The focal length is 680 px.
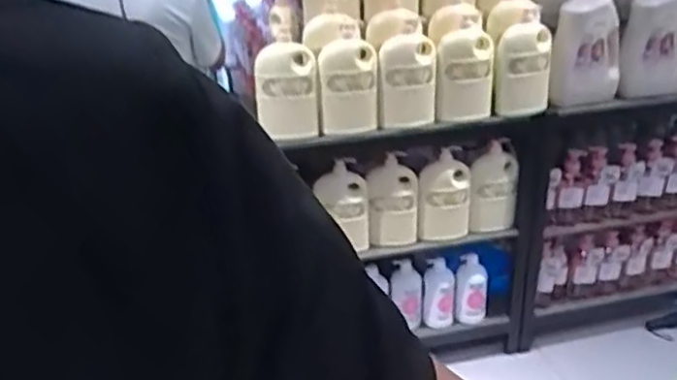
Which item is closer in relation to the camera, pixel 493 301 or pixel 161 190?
pixel 161 190

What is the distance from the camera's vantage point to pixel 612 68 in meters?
1.939

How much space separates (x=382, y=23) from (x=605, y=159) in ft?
2.769

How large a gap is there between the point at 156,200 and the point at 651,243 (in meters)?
2.462

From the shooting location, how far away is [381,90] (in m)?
1.801

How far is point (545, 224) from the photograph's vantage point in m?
2.235

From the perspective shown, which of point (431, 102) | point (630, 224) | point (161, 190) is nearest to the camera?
point (161, 190)

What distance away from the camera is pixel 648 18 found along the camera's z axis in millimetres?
2098

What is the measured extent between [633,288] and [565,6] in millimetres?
1061

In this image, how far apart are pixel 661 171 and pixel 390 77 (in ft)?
3.233

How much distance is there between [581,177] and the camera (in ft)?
7.115

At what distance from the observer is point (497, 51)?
6.187 ft

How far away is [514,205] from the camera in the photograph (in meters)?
2.185

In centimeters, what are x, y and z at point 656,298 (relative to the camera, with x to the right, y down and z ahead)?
(115.8, 39.4, 246.3)

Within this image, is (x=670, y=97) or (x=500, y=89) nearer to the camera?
(x=500, y=89)

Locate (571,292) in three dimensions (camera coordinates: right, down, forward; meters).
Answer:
(0.823, 0.361, 2.383)

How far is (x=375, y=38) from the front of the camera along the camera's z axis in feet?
6.123

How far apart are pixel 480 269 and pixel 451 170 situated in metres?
0.402

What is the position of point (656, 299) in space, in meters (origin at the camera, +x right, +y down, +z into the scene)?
(1.158, 0.398, 2.462)

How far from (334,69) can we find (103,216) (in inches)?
64.83

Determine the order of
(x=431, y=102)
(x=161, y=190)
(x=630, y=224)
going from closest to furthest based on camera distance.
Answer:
1. (x=161, y=190)
2. (x=431, y=102)
3. (x=630, y=224)

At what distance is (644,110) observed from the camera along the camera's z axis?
2011 mm

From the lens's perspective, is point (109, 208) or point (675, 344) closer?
point (109, 208)
